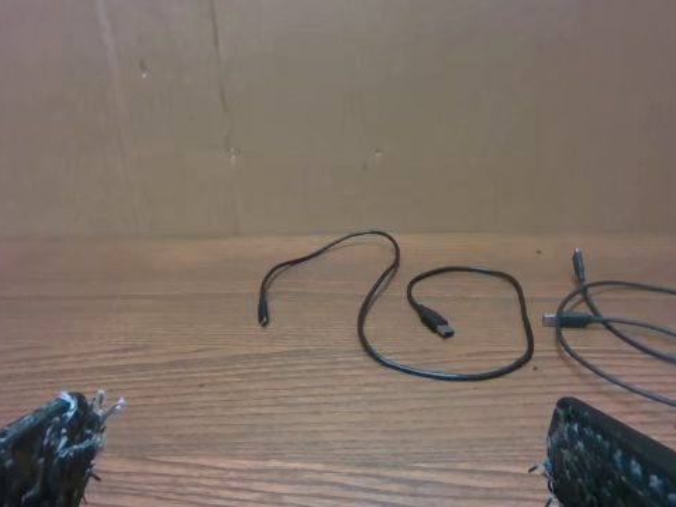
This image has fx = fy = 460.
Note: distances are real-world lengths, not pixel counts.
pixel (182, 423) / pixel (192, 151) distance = 381 mm
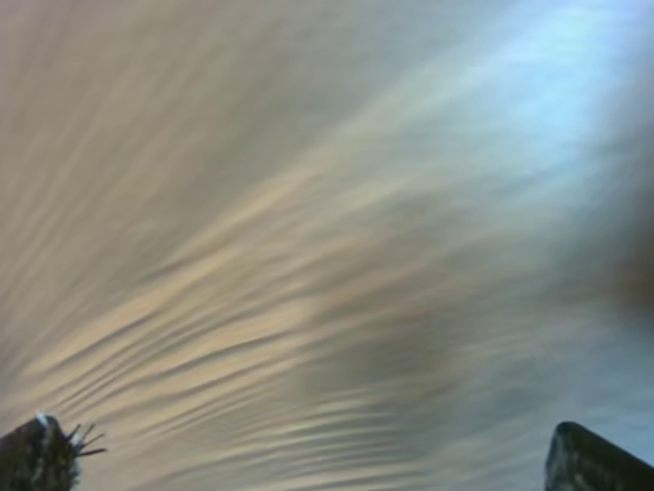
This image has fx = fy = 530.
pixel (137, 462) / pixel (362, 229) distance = 154 mm
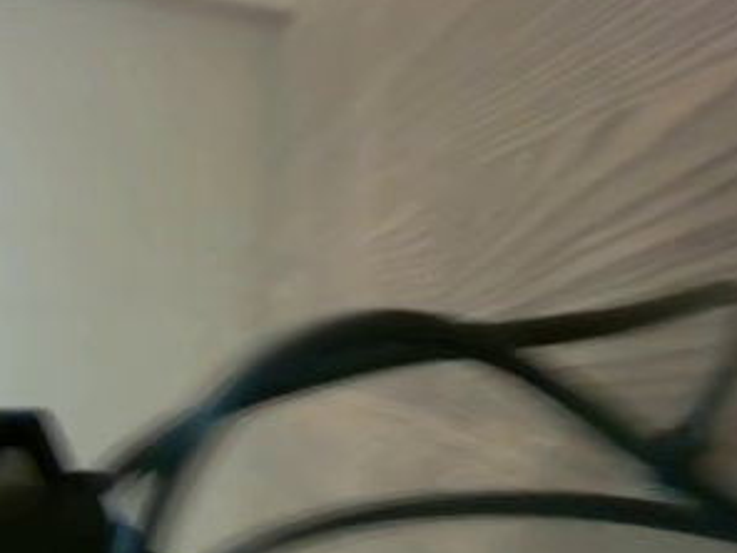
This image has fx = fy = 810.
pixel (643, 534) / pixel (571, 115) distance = 159 mm
